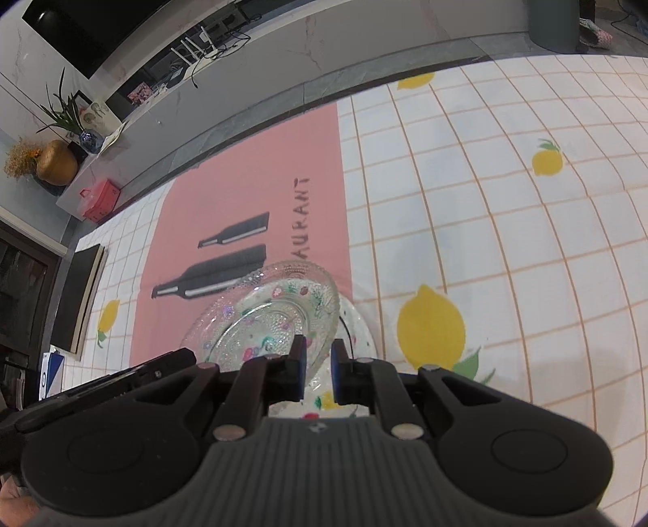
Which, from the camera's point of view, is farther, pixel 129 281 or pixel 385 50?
pixel 385 50

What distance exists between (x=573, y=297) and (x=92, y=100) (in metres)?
2.251

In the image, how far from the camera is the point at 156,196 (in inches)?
18.48

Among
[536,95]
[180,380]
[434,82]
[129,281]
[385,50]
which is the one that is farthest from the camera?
[385,50]

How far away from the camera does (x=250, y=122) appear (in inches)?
48.56

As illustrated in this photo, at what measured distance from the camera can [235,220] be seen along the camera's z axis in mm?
332

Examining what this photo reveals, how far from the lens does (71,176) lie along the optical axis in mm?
1559

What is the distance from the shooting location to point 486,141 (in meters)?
0.238

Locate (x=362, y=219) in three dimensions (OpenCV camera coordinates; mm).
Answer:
(37, -47, 261)

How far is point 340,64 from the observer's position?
1114 millimetres

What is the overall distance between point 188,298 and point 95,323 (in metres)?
0.255

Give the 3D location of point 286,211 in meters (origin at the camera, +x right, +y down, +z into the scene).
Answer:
(-0.034, -0.063, 0.303)

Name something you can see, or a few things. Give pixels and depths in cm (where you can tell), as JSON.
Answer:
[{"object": "glass plate", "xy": [263, 320]}, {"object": "white plate", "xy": [361, 328], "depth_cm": 21.9}]

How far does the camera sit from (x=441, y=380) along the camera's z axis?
8.0 centimetres

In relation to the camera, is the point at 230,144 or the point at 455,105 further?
the point at 230,144

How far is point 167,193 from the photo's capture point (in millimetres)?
446

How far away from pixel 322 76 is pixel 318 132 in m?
1.093

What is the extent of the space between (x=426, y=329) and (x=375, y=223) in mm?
100
